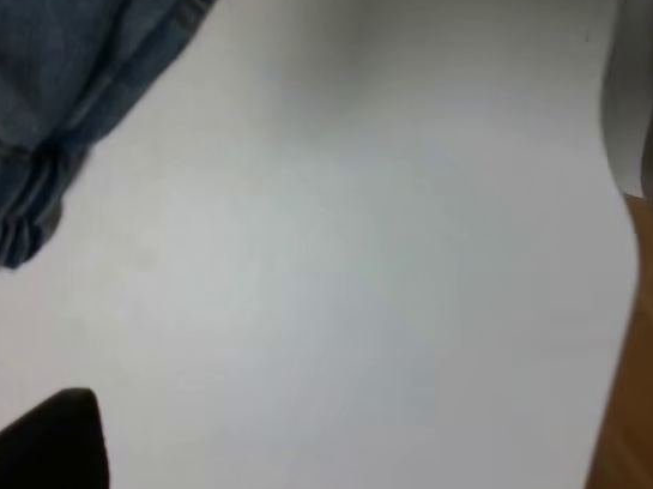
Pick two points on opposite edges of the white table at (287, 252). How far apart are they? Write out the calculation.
True size ~ 18.8 cm
Edge pixels: (40, 252), (636, 252)
Size in pixels = 636 - 40 = 596 px
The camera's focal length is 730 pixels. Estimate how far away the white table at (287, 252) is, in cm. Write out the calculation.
Distance from the camera = focal length * true size / size in pixels = 730 * 18.8 / 596 = 23.0 cm
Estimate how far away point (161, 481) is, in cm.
26.4
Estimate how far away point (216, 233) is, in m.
0.231
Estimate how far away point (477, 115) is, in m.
0.215
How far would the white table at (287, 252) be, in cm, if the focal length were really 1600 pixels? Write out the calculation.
Distance from the camera = focal length * true size / size in pixels = 1600 * 18.8 / 596 = 50.5 cm
